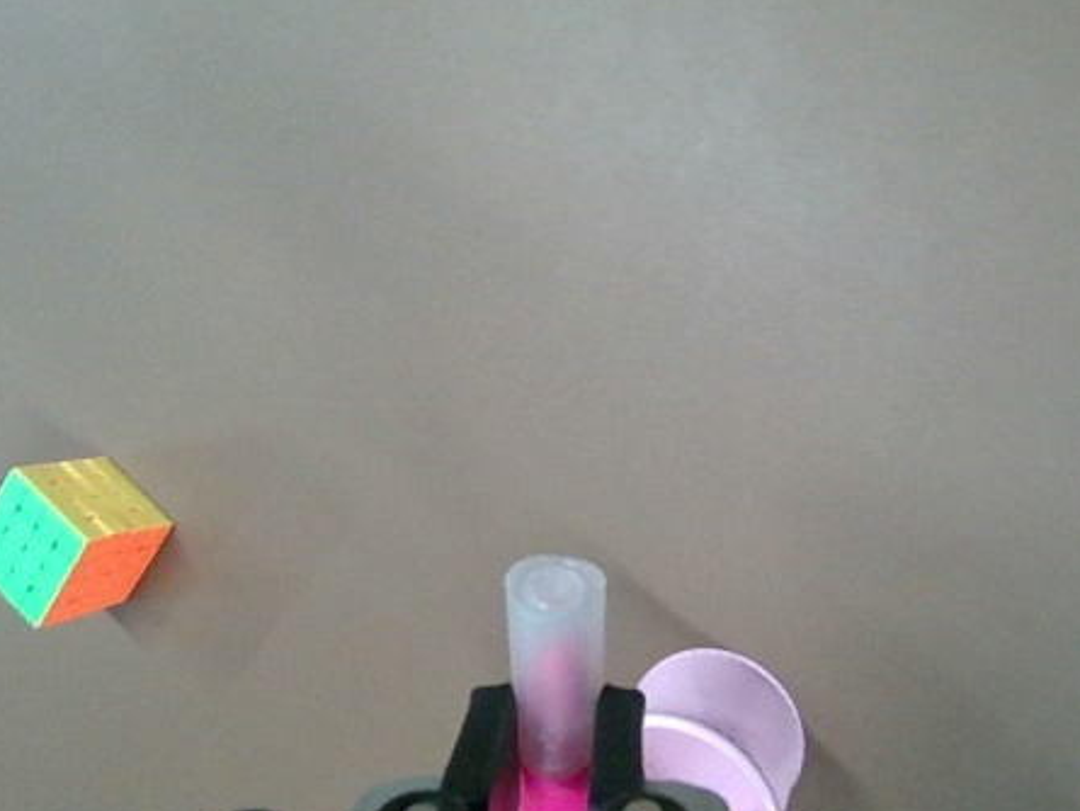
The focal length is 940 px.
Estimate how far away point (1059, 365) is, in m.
0.378
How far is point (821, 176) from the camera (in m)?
0.400
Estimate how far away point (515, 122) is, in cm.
43.8
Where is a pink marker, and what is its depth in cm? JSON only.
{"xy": [554, 593], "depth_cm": 14.1}
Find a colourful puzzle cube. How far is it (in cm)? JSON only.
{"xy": [69, 537], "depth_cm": 46.1}
